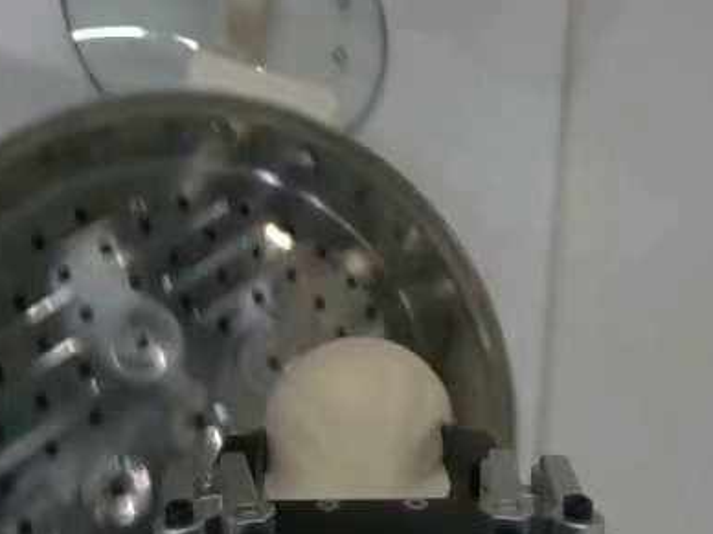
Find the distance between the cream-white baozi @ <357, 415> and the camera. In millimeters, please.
About 219 mm
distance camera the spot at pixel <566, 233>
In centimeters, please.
About 61.7 cm
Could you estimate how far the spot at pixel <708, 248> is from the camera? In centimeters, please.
About 47.9 cm
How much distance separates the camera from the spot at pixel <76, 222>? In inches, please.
About 12.3 in
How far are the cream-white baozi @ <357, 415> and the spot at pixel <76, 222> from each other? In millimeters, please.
About 191 mm
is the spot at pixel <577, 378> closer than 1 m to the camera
Yes
